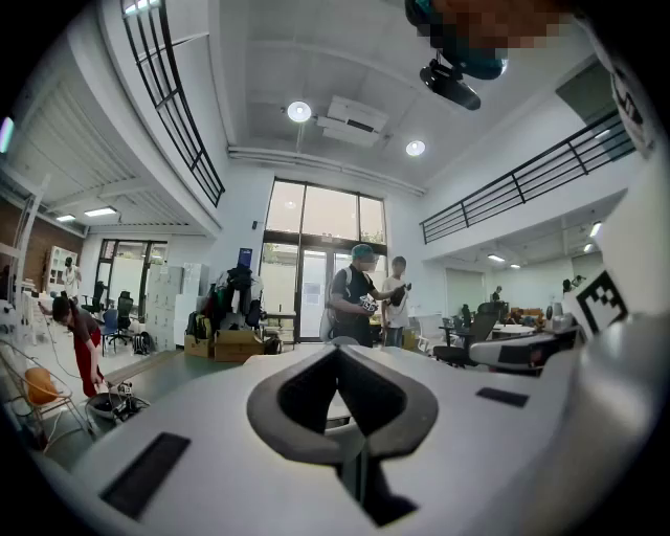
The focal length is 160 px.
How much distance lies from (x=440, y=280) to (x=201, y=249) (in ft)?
24.380

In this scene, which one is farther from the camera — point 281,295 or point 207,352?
point 281,295

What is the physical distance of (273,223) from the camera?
414.0cm

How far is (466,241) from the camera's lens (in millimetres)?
3656

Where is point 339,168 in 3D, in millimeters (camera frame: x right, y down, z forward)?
(151, -3111, 4452)

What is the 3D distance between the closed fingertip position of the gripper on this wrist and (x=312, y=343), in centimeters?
415.7

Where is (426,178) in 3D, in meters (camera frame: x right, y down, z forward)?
(3.609, -3.512, 5.227)

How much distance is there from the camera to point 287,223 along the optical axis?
4.266 metres

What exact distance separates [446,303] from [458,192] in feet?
12.577

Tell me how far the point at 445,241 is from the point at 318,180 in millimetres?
4513

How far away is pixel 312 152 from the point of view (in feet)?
13.851

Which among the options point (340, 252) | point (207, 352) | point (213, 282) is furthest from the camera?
point (340, 252)

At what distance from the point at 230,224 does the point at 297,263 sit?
2.022m

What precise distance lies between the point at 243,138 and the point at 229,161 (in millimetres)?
842

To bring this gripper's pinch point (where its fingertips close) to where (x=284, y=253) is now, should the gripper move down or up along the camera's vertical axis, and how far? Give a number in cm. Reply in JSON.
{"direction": "up", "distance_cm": 41.9}

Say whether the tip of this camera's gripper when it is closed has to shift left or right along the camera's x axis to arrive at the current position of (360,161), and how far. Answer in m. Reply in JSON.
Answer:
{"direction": "right", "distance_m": 0.856}

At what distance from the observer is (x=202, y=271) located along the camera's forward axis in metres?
2.976

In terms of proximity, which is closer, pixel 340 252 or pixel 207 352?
pixel 207 352

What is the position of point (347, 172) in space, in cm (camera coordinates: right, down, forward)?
(38.4, -301.6, 453.9)

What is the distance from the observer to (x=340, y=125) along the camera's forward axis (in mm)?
3364

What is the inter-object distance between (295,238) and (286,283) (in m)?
1.251

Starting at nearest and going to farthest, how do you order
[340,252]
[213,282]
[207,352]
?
[207,352]
[213,282]
[340,252]

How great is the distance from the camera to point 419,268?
16.190 feet

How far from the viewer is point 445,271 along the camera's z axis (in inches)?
209.40

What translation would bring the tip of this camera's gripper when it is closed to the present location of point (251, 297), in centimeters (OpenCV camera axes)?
(-180.8, 60.6, 305.5)

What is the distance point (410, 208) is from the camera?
17.884 feet
